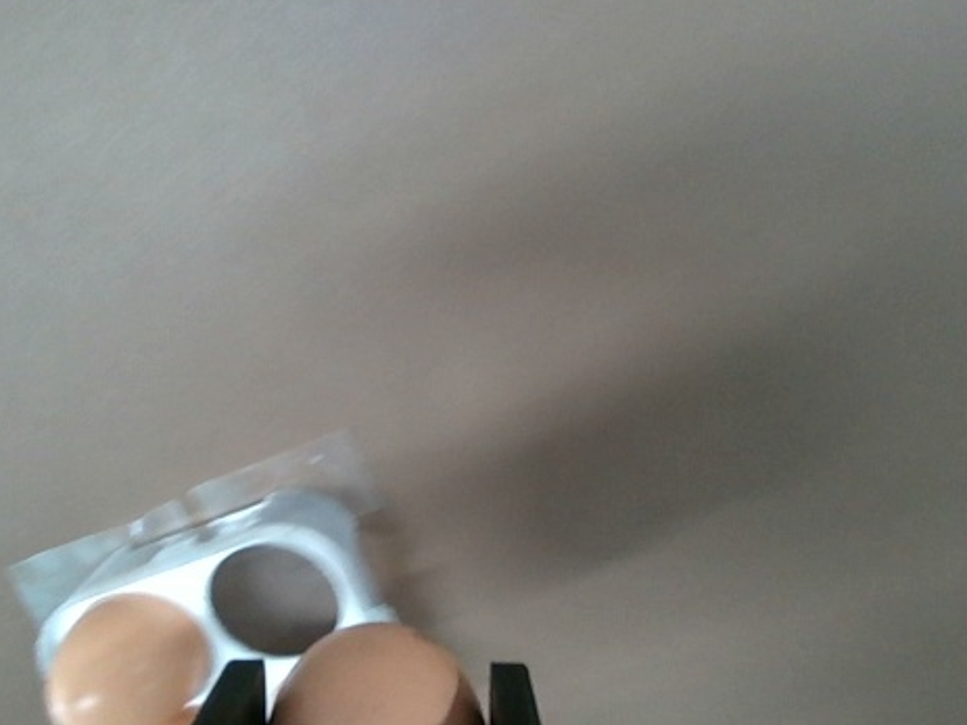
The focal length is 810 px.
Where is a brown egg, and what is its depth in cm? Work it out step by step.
Pixel: (128, 669)
Opposite edges: (72, 631), (178, 716)
Apparent size = sqrt((178 - 72)^2 + (716 - 631)^2) = 136 px
True size ≈ 4.0 cm
Distance from the camera = focal length * true size / apparent size = 810 * 4.0 / 136 = 23.8 cm
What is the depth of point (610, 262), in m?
0.247
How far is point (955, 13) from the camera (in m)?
0.224
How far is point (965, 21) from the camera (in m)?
0.225
